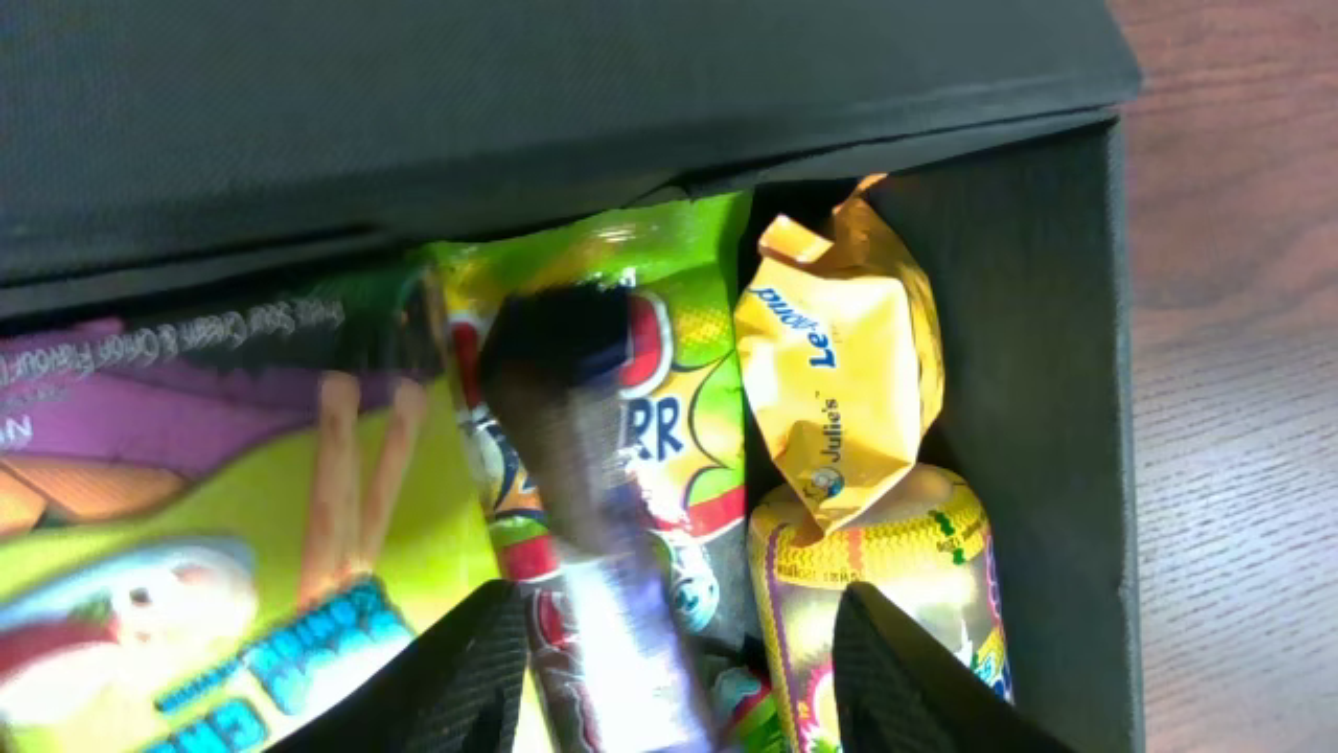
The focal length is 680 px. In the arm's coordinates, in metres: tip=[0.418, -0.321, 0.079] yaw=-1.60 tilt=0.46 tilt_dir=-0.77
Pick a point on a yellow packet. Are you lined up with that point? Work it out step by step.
Yellow packet: pixel (833, 314)
Going straight down, the gripper lands at: (591, 507)
Offset right in the image ≈ 0.047 m
Offset up in the image ≈ 0.041 m
Image right, in the arm's axes = (cos(yaw), sin(yaw)) = (cos(-1.60), sin(-1.60)) = (-0.029, -1.000)
Image up, in the arm's axes = (-sin(yaw), cos(yaw)) = (1.000, -0.029)
Move = offset right × image right + offset up × image up = 0.047 × (-0.029, -1.000) + 0.041 × (1.000, -0.029) = (0.040, -0.048) m
New position = tip + move = (0.418, -0.321) + (0.040, -0.048) = (0.458, -0.369) m
Length of the move = √(0.040² + (-0.048)²) = 0.062 m
Lined up (within 0.02 m)? 0.062 ≥ 0.02, so no
